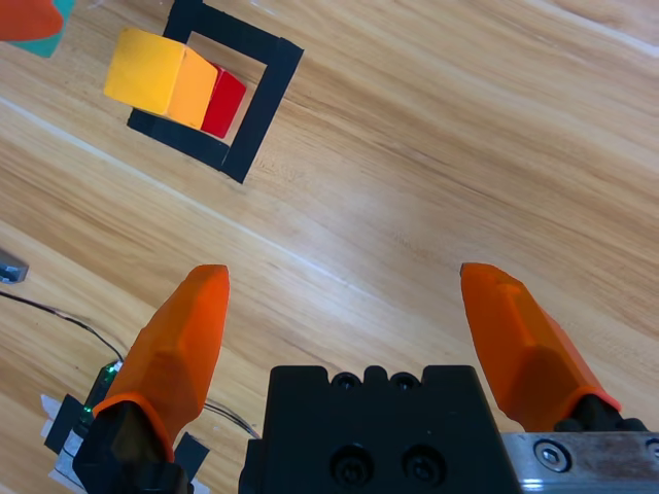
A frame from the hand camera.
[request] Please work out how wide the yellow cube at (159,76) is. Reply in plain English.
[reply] The yellow cube at (159,76) has a width of 3.7 cm.
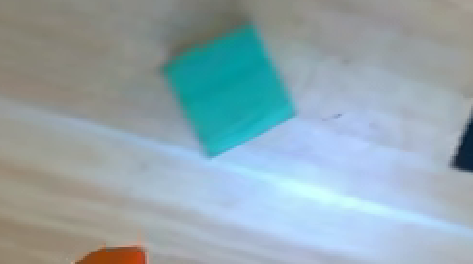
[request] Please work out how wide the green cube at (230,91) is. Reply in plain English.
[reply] The green cube at (230,91) has a width of 3.9 cm.
